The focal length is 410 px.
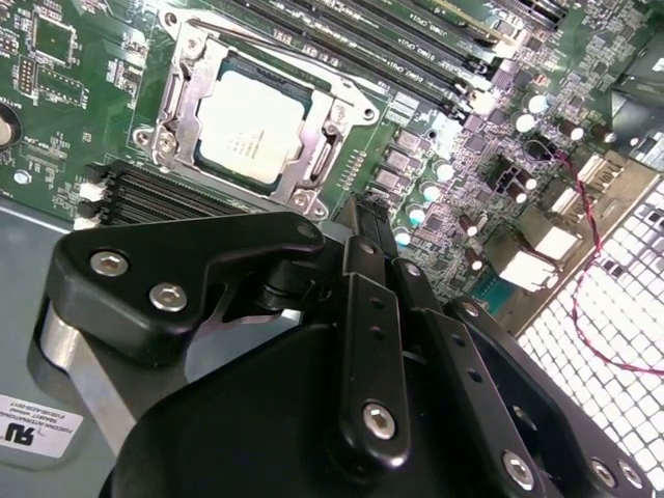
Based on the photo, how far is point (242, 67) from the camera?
17.7 cm

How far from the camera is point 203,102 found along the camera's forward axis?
0.184 m

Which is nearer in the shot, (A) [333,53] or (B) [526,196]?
(A) [333,53]

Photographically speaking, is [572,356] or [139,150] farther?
[139,150]

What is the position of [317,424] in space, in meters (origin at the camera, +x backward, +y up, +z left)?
(-0.068, -0.030, 0.002)

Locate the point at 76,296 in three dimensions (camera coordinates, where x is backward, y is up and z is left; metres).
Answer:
(-0.068, -0.008, 0.043)

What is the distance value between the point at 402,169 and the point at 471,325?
4.19 inches

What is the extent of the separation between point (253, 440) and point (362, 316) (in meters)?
0.034

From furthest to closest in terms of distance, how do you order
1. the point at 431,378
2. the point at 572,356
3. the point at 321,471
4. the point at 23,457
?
the point at 572,356, the point at 23,457, the point at 431,378, the point at 321,471

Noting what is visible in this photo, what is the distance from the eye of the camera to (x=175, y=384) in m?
0.071

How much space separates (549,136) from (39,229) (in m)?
0.260

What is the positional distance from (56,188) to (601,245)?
0.269 m

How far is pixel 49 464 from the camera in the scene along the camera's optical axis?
5.15 inches

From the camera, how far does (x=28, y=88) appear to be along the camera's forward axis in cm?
18.8

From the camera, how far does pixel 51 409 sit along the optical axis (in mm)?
144

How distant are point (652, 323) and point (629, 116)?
3.75 inches

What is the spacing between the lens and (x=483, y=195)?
21.1cm

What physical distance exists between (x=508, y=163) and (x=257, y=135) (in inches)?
4.72

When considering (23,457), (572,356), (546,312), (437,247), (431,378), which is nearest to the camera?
(431,378)

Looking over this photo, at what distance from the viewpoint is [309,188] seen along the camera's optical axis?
0.676ft

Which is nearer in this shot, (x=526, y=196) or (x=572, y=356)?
(x=572, y=356)

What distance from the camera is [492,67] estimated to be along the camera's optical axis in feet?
0.550

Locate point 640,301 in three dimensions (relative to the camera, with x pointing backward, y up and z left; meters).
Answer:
(-0.157, -0.021, -0.120)
